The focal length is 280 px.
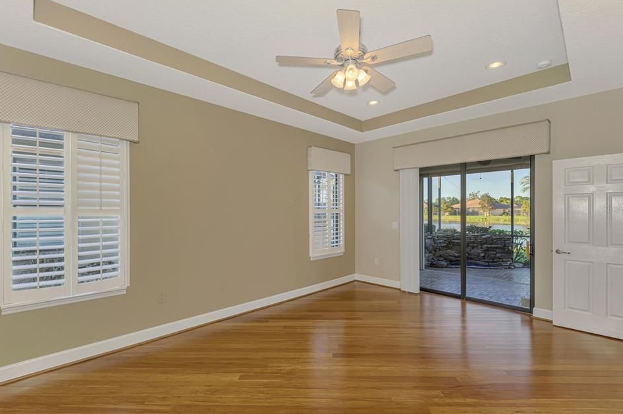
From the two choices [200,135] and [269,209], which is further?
[269,209]

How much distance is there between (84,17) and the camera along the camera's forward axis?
224cm

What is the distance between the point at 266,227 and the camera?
13.8 feet

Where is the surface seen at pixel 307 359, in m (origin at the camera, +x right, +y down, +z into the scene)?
(-0.04, 1.46, 2.70)

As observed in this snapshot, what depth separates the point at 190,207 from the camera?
338 centimetres

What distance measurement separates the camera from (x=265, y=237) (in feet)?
13.8

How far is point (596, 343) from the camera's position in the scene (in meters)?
3.13

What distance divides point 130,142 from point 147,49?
936 mm

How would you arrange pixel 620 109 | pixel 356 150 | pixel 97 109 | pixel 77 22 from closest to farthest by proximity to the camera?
1. pixel 77 22
2. pixel 97 109
3. pixel 620 109
4. pixel 356 150

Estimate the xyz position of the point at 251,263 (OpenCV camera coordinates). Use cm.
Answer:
(-86, 80, 401)

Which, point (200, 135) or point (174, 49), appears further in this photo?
point (200, 135)

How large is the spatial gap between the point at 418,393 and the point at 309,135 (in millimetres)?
3876

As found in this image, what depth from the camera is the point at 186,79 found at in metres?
2.95

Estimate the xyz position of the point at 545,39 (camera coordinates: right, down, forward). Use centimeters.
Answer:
(217, -156, 274)

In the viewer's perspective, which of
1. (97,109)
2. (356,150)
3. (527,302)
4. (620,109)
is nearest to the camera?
(97,109)

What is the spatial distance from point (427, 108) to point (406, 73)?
1.15 meters

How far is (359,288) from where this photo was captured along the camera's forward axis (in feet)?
17.2

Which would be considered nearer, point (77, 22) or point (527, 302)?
point (77, 22)

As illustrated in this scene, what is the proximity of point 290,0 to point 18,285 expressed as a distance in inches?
125

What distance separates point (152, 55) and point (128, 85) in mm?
522

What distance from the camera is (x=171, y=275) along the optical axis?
10.5ft

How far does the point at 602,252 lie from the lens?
334 cm

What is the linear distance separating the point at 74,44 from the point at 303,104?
256 cm
